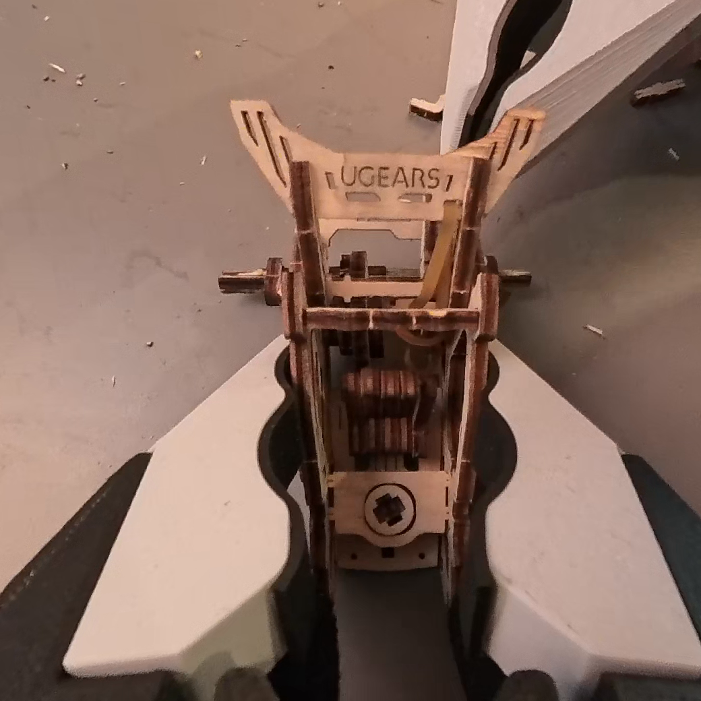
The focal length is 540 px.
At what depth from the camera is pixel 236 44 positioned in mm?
208

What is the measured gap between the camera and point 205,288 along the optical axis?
0.175 m

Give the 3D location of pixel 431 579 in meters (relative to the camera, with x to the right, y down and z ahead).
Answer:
(0.022, 0.062, 0.140)

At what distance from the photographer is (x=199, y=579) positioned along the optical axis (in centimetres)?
7.0

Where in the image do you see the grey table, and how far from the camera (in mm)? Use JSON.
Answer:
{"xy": [24, 166], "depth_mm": 195}

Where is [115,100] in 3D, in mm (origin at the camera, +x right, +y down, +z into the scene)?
(-80, -84, 202)

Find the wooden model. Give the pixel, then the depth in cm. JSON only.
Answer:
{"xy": [391, 376], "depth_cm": 12.8}

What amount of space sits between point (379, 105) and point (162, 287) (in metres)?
0.097

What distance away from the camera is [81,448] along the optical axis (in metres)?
0.159

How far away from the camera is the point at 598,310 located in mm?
163

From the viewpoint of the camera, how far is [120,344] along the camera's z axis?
0.557ft

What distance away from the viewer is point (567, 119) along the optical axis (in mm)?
121

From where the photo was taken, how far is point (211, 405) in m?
0.106
